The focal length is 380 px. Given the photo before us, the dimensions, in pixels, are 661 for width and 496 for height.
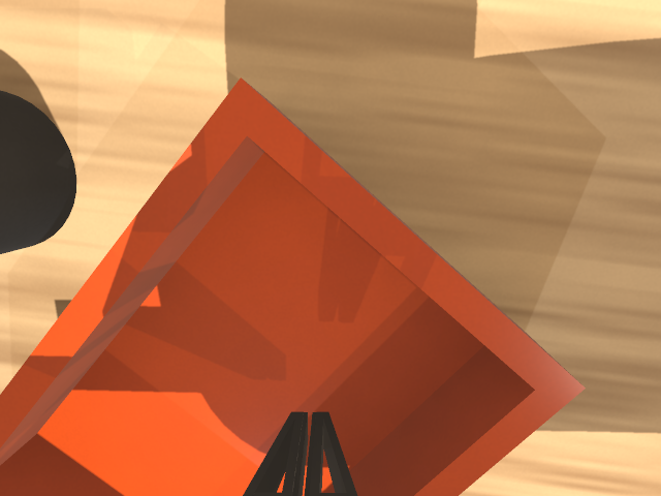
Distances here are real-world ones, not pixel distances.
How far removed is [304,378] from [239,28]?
8.5cm

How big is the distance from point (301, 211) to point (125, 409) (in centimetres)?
7.3

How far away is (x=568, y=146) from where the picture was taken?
88 mm

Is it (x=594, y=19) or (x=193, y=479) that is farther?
(x=193, y=479)

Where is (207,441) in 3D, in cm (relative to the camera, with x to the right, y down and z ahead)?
(-3.4, 5.3, 10.5)

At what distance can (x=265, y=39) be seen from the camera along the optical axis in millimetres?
86

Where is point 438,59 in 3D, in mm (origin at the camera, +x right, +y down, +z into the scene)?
(24, -42, 85)

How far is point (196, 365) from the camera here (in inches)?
3.95

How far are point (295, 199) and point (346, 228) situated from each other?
0.045 ft

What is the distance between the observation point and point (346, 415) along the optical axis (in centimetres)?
10.2

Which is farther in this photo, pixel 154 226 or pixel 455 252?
pixel 455 252

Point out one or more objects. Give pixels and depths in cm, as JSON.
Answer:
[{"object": "tray", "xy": [271, 338], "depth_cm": 9.8}]

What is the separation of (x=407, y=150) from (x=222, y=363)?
0.232ft

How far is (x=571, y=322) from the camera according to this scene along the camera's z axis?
3.81 inches

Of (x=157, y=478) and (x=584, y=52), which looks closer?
(x=584, y=52)

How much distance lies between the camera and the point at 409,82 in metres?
0.086

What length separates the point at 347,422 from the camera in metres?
0.102

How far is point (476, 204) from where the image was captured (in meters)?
0.092
